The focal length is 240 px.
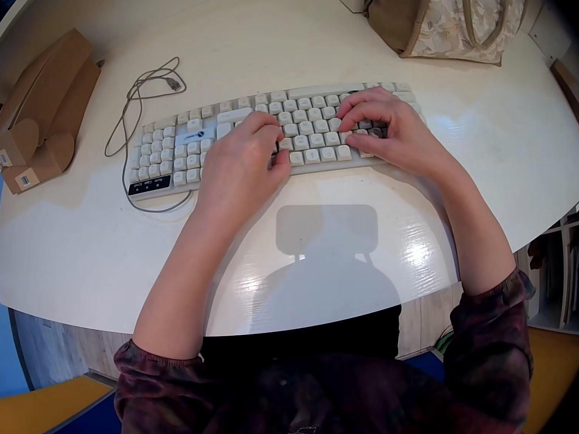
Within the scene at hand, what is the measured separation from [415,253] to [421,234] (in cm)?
2.5

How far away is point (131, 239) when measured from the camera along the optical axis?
0.921 feet

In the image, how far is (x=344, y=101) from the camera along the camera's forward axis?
0.251 meters

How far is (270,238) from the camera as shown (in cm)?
27.2

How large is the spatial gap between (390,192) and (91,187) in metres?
0.464

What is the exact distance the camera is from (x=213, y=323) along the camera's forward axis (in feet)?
0.846

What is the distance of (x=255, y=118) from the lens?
0.218 metres

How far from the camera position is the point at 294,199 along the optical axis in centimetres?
27.7

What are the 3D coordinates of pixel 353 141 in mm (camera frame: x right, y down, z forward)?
(74, -85, 251)

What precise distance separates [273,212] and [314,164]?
0.073 m

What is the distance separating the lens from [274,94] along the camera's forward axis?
27.9cm

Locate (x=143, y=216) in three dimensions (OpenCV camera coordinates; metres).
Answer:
(-0.204, 0.000, 0.286)

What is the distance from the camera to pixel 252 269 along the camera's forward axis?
0.266 meters

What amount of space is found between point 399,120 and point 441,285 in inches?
8.14

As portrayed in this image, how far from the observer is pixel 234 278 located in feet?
0.865

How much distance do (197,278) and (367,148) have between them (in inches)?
8.66

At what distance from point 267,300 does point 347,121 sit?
224 mm

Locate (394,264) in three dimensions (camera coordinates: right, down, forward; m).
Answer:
(0.126, 0.056, 0.257)
